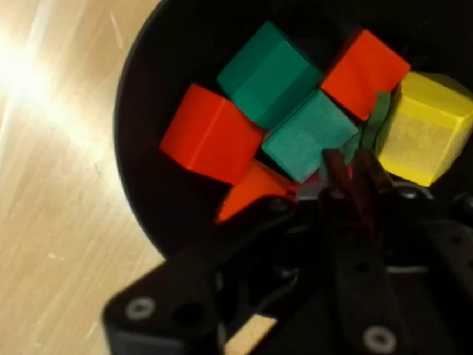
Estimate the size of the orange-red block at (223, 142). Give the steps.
Actual span ≈ 4.3 cm
Opposite edges: (173, 117), (252, 157)
Apparent span = sqrt((252 - 173)^2 + (157 - 117)^2) = 89 px
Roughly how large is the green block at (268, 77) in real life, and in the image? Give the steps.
Actual span ≈ 3.7 cm
Opposite edges: (238, 107), (297, 49)
Apparent span = sqrt((297 - 238)^2 + (107 - 49)^2) = 83 px
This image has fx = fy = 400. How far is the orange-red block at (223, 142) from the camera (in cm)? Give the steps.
Distance = focal length * actual span / apparent span = 400 * 4.3 / 89 = 19.3 cm
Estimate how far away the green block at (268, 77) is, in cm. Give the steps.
Distance = focal length * actual span / apparent span = 400 * 3.7 / 83 = 17.8 cm
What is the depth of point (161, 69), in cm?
17.1
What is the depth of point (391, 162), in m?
0.175
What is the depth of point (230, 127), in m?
0.187
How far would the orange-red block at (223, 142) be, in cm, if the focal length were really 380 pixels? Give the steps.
Distance = focal length * actual span / apparent span = 380 * 4.3 / 89 = 18.4 cm
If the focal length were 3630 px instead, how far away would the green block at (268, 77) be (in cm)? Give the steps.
Distance = focal length * actual span / apparent span = 3630 * 3.7 / 83 = 161.8 cm
